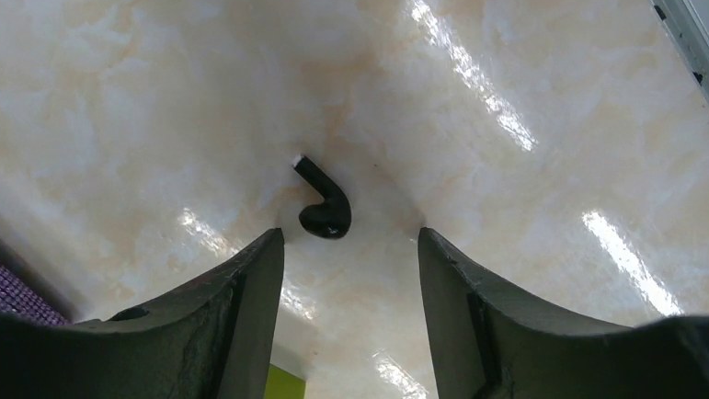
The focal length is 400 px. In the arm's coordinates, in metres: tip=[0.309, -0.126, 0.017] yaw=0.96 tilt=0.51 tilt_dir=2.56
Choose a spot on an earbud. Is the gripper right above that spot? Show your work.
Earbud: at (325, 219)
Where the gripper would land: (351, 232)
Gap right in the picture ≈ -0.009 m
Gap up in the picture ≈ 0.010 m
Picture right, in the arm's axes = (cos(yaw), sin(yaw)) = (cos(0.96), sin(0.96)) = (0.574, 0.819)
Picture up, in the arm's axes = (-sin(yaw), cos(yaw)) = (-0.819, 0.574)
Move = gap right × picture right + gap up × picture up = -0.009 × (0.574, 0.819) + 0.010 × (-0.819, 0.574) = (-0.013, -0.002) m
Target = tip + move = (0.309, -0.126) + (-0.013, -0.002) = (0.296, -0.128) m
Distance to move = √((-0.013)² + (-0.002)²) = 0.013 m
Lined up (within 0.02 m)? 0.013 < 0.02, so yes
